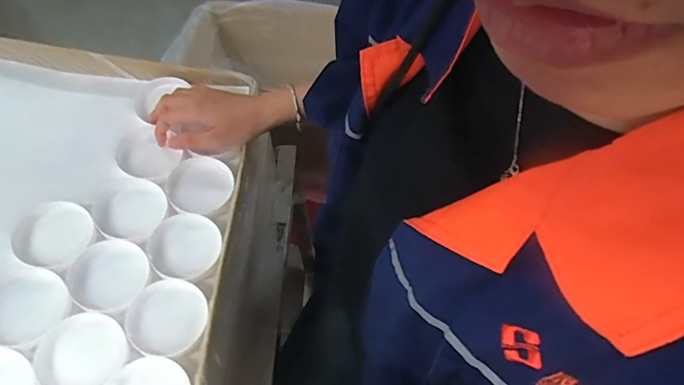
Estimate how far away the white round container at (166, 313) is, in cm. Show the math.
Edges: (125, 317), (208, 317)
Actual size ~ 8.4 cm
Apparent size = 208 - 125 = 83 px
Focal length ~ 460 px
Distance from the camera = focal length * actual size / apparent size = 460 * 8.4 / 83 = 46.6 cm
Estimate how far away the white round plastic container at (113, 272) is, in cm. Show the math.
Edges: (66, 276), (149, 276)
Actual size ~ 8.7 cm
Apparent size = 149 - 66 = 83 px
Distance from the camera = focal length * actual size / apparent size = 460 * 8.7 / 83 = 48.2 cm
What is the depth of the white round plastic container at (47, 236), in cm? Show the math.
Edges: (12, 235), (94, 234)
Actual size ~ 8.8 cm
Apparent size = sqrt((94 - 12)**2 + (235 - 234)**2) = 82 px
Distance from the camera = focal length * actual size / apparent size = 460 * 8.8 / 82 = 49.4 cm
